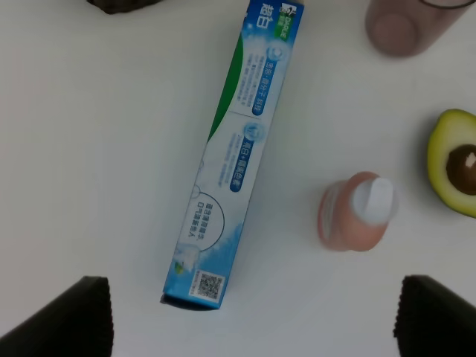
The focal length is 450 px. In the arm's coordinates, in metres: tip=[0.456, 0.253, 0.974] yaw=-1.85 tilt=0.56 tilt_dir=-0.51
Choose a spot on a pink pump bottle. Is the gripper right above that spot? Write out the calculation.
Pink pump bottle: at (358, 207)
Spot straight below the gripper: (208, 263)
Error right in the picture ≈ 0.090 m
Error up in the picture ≈ 0.035 m
Picture right, in the arm's axes = (cos(yaw), sin(yaw)) = (cos(-1.85), sin(-1.85)) = (-0.276, -0.961)
Picture up, in the arm's axes = (-sin(yaw), cos(yaw)) = (0.961, -0.276)
Move = error right × picture right + error up × picture up = 0.090 × (-0.276, -0.961) + 0.035 × (0.961, -0.276) = (0.009, -0.096) m
New position = tip + move = (0.456, 0.253) + (0.009, -0.096) = (0.465, 0.157) m
Length of the move = √(0.009² + (-0.096)²) = 0.096 m
Lined up (within 0.02 m)? 0.096 ≥ 0.02, so no
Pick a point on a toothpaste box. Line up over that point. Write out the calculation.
Toothpaste box: at (207, 245)
Spot straight below the gripper: (208, 263)
Error right in the picture ≈ -0.001 m
Error up in the picture ≈ 0.013 m
Picture right, in the arm's axes = (cos(yaw), sin(yaw)) = (cos(-1.85), sin(-1.85)) = (-0.276, -0.961)
Picture up, in the arm's axes = (-sin(yaw), cos(yaw)) = (0.961, -0.276)
Move = error right × picture right + error up × picture up = -0.001 × (-0.276, -0.961) + 0.013 × (0.961, -0.276) = (0.013, -0.003) m
New position = tip + move = (0.456, 0.253) + (0.013, -0.003) = (0.469, 0.250) m
Length of the move = √(0.013² + (-0.003)²) = 0.013 m
Lined up before moving (within 0.02 m)? 0.013 < 0.02, so yes
